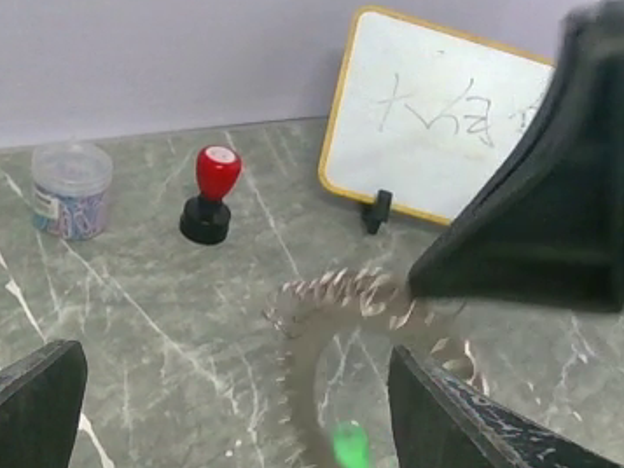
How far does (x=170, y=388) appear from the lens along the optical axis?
1.417ft

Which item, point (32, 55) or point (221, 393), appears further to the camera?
point (32, 55)

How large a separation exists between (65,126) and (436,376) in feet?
1.931

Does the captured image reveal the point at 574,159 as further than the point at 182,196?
No

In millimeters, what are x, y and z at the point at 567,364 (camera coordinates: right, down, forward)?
(211, 108, 576)

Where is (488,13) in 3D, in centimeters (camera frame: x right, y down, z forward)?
(21.9, -27.5, 89.0)

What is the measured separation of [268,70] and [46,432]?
26.12 inches

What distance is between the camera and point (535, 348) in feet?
1.905

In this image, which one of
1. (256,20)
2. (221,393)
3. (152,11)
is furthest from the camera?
(256,20)

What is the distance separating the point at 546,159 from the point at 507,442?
16.6cm

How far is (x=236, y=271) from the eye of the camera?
54.6 centimetres

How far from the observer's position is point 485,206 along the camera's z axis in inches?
10.42

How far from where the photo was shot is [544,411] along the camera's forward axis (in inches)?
20.51

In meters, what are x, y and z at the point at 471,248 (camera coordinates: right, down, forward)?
(0.062, 0.006, 0.272)

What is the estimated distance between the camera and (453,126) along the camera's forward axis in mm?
687

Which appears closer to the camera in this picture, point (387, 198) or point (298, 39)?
point (387, 198)

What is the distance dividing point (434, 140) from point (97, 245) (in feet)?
1.110

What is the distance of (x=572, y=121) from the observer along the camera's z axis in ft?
0.754

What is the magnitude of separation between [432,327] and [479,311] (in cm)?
30.8

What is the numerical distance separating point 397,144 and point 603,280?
424 mm

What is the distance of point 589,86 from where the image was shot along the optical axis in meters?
0.223

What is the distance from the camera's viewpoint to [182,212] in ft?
1.925

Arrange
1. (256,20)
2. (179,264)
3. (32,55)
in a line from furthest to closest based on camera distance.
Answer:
(256,20) → (32,55) → (179,264)
